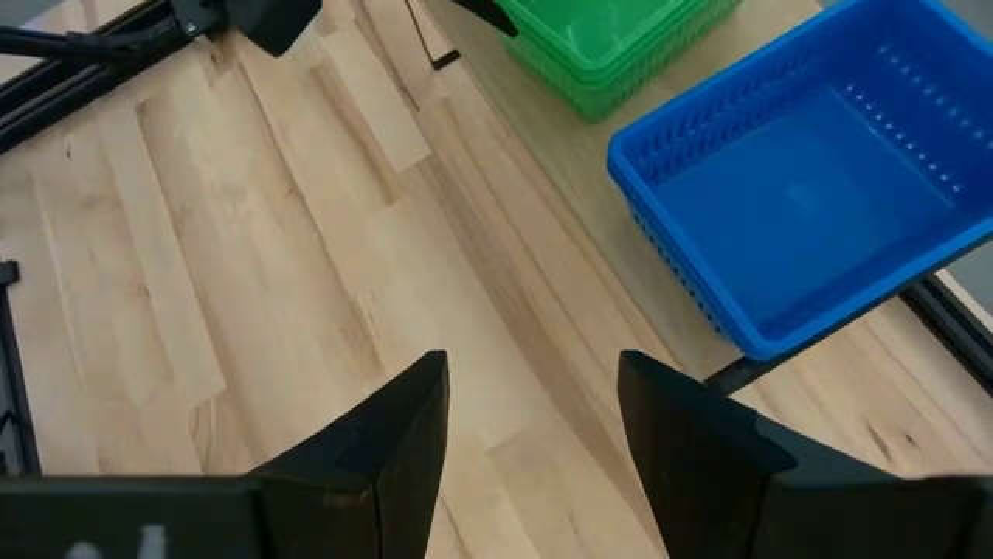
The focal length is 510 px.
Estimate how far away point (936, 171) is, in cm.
24.6
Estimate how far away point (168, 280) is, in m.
0.508
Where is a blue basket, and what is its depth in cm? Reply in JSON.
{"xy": [807, 185], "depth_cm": 26.0}
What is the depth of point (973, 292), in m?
0.364
